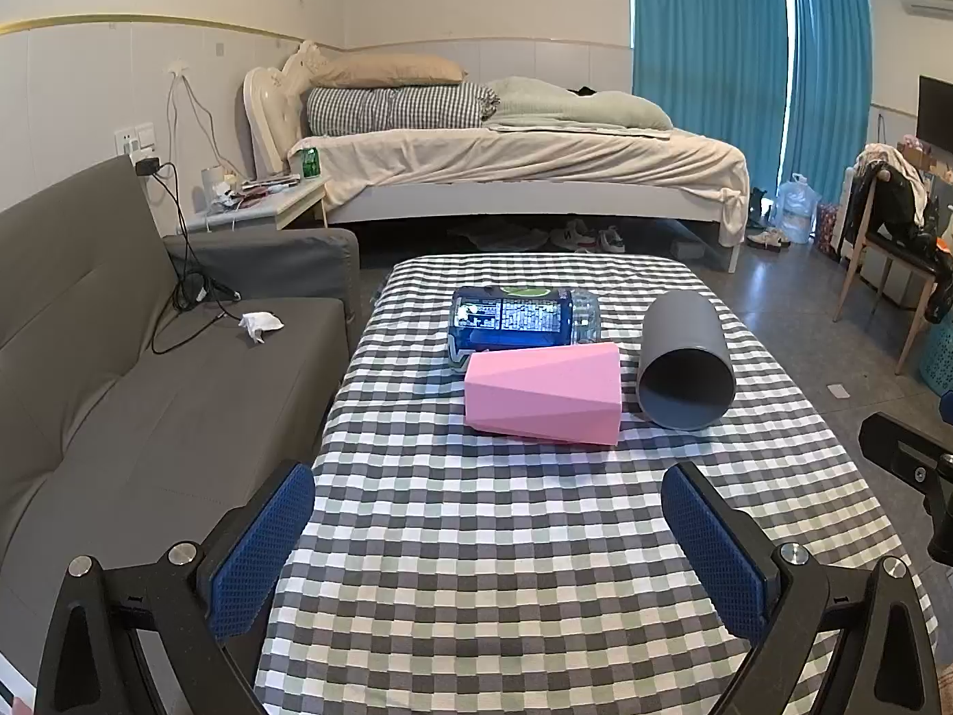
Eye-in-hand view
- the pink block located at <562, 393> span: 9.6 centimetres
